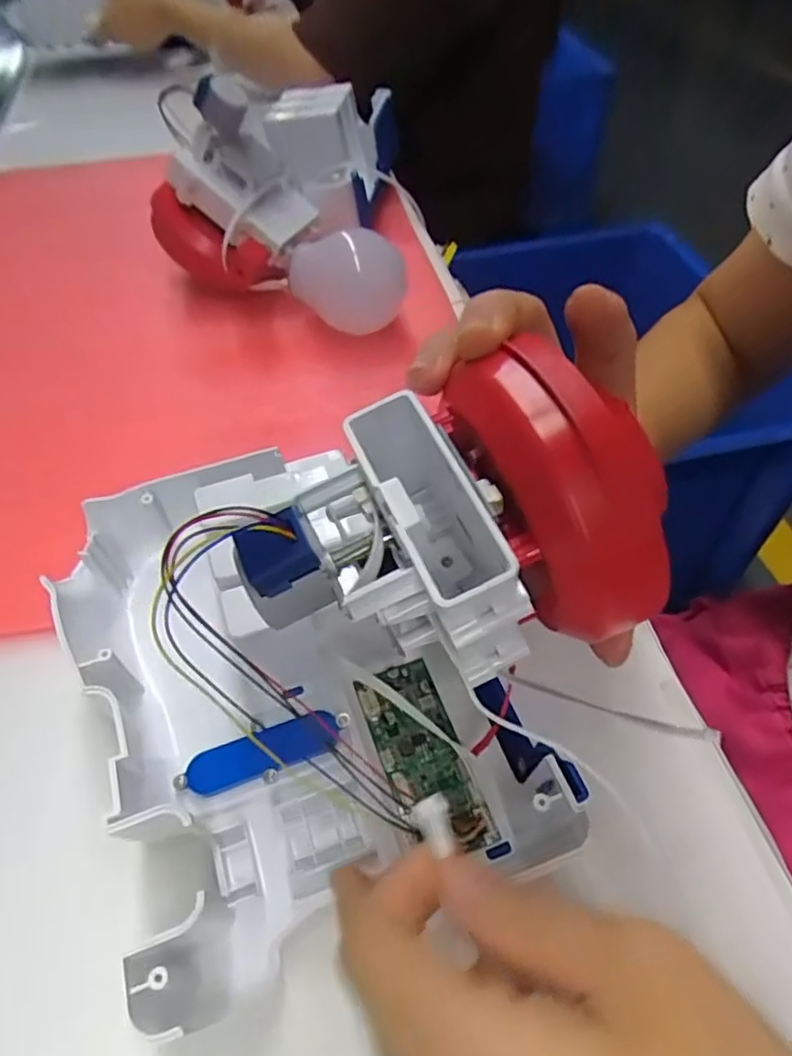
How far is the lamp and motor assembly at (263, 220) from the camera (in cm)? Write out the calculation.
Opposite edges: (344, 84), (346, 334)
Physical size ≈ 15.5 cm
Apparent size = √((346 - 344)² + (334 - 84)²) = 250 px
Focal length ≈ 640 px
Distance = focal length × physical size / apparent size = 640 × 15.5 / 250 = 39.7 cm
